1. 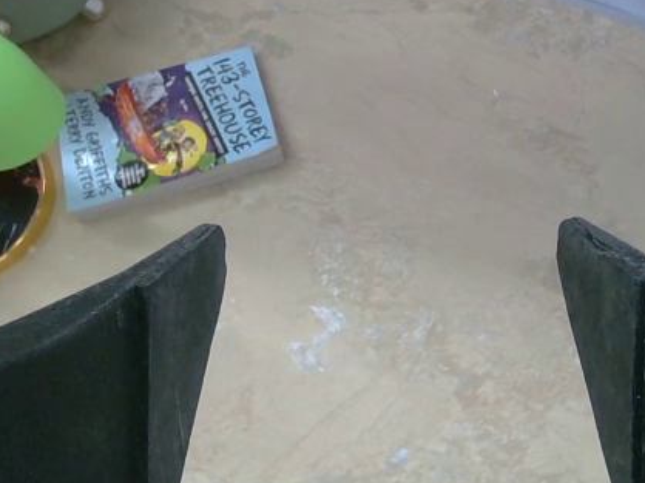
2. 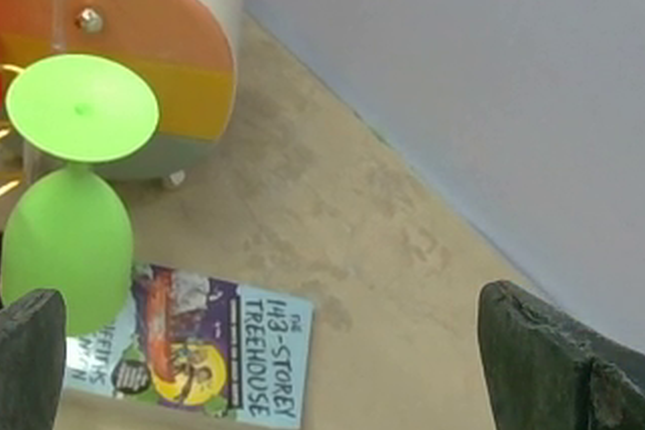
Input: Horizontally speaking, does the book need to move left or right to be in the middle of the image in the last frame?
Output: right
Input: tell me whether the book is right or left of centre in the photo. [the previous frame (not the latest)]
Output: left
